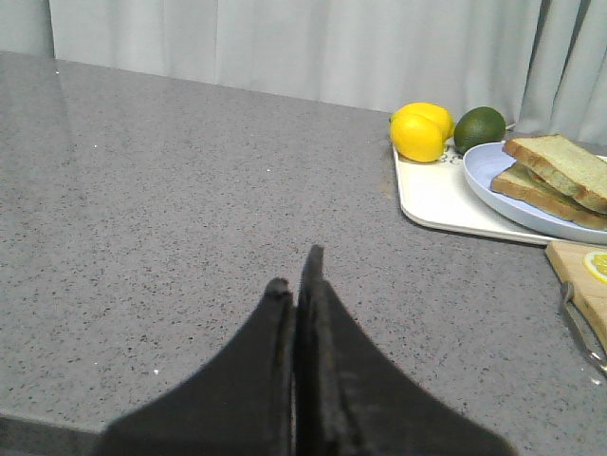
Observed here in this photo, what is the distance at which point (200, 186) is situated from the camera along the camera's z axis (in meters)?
0.536

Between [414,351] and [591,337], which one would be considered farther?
[591,337]

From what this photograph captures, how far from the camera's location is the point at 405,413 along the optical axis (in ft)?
0.212

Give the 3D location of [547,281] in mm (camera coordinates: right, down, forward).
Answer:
(240, 74, 463)

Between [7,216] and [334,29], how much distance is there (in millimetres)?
541

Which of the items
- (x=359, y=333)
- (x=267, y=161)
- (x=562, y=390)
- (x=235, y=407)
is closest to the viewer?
(x=235, y=407)

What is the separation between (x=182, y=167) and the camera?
0.568 metres

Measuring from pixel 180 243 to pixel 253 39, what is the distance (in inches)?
17.99

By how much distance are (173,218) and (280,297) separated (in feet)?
1.285

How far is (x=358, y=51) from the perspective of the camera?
77.1 cm

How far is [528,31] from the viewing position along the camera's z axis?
0.709 metres

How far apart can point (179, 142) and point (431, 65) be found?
43.0 centimetres

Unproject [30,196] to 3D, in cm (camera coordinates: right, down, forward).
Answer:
(-28.1, -1.1, 48.2)

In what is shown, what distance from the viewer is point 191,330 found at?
1.181 feet

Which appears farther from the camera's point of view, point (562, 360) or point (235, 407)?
point (562, 360)

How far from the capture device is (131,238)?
0.444 meters

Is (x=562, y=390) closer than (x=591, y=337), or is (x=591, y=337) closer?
(x=562, y=390)

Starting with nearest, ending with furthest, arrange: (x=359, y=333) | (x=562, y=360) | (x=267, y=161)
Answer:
(x=359, y=333), (x=562, y=360), (x=267, y=161)

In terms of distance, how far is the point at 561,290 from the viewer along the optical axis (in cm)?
44.8

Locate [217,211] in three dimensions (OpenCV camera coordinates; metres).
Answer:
(-0.093, 0.005, 0.498)

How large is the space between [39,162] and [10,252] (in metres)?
0.165

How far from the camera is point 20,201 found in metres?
0.472

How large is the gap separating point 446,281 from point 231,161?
30.1 cm
